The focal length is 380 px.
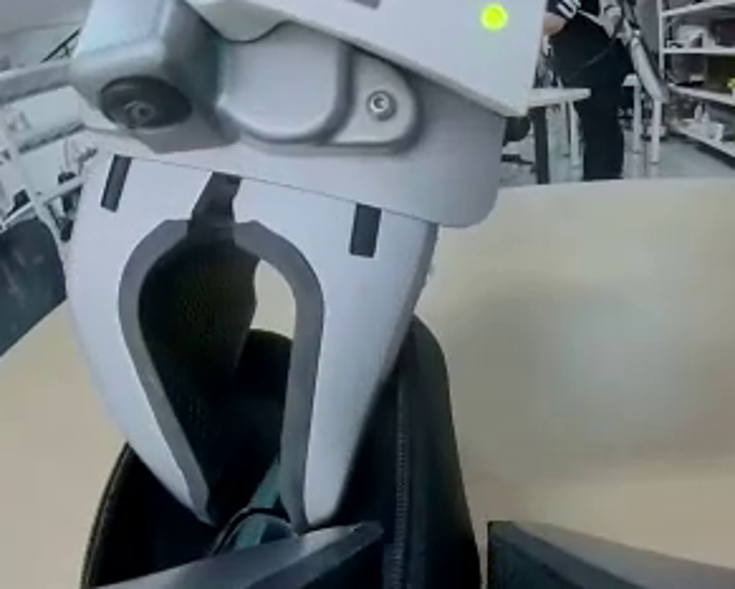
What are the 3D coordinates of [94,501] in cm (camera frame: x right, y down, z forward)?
(-17.2, 12.0, 19.4)

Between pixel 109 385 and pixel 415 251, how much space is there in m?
0.115

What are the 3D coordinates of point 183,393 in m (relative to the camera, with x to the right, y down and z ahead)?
(-0.065, 0.033, 0.127)

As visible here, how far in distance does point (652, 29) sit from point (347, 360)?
5.458 meters

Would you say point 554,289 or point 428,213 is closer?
point 428,213

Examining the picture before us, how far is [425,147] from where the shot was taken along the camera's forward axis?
10.8cm

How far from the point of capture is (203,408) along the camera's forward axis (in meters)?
0.131

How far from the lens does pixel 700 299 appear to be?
0.656 ft

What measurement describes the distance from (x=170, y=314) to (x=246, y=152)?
0.060 meters

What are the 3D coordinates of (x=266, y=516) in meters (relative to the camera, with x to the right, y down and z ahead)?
(-0.039, 0.079, 0.124)

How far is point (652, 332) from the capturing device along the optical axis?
0.626 feet

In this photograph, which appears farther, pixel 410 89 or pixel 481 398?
pixel 481 398

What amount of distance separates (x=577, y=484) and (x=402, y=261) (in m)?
0.121

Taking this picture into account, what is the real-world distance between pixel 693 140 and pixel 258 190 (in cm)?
497.3

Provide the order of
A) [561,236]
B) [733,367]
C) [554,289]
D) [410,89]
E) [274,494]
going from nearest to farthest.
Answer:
1. [410,89]
2. [274,494]
3. [733,367]
4. [554,289]
5. [561,236]

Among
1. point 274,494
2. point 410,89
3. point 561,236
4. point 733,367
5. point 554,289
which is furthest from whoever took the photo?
point 561,236

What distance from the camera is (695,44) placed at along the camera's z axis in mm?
2605

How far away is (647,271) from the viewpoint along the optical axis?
0.241m

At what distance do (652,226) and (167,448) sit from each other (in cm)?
38.9

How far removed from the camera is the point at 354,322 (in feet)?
0.377

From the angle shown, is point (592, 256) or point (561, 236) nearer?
point (592, 256)

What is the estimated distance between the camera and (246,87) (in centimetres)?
10.8

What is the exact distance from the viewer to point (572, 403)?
6.65 inches
